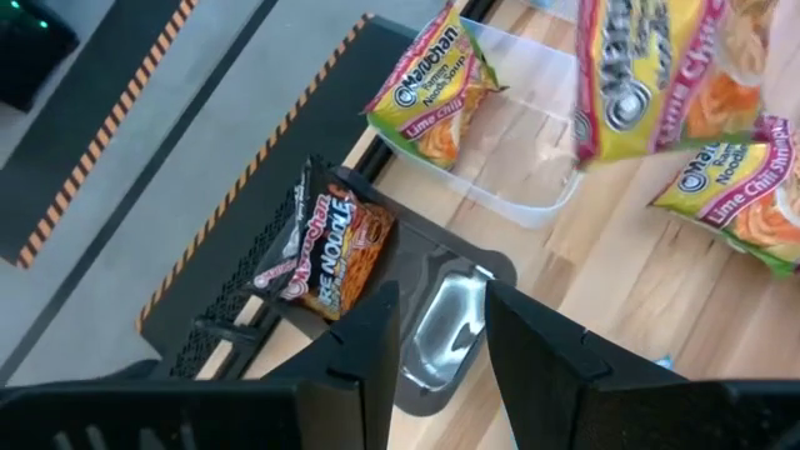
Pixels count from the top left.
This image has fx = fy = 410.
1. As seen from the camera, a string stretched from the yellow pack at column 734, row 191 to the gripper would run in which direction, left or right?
Left
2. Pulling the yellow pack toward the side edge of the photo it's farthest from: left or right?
Left
